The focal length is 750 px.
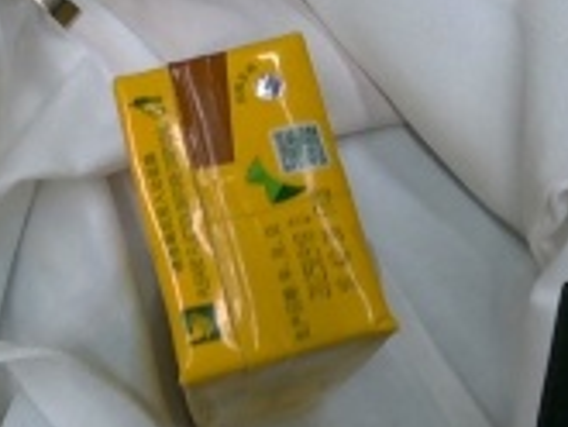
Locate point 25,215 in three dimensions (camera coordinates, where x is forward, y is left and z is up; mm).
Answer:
(226, 81, 0)

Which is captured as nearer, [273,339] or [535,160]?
[273,339]

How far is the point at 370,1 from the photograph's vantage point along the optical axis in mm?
259

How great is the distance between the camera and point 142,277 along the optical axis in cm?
22.5

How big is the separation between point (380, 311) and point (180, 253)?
3.7 centimetres

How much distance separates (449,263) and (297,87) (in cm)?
13.2

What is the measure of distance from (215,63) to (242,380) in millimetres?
63

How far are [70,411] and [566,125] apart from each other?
15.9 centimetres

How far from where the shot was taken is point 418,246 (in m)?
0.264

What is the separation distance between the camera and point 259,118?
147mm

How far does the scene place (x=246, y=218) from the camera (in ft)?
0.458

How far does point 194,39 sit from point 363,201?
8.0 centimetres

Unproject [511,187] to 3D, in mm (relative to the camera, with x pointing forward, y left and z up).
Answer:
(247, -70, 8)

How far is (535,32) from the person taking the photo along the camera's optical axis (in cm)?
24.3

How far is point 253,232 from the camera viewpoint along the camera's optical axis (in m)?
0.139

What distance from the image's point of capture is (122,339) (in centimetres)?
21.1

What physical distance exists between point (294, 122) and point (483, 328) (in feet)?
0.453

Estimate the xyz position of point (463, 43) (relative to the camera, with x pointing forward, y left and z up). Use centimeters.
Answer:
(25.5, -5.6, 5.5)

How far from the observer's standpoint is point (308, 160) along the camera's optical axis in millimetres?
144
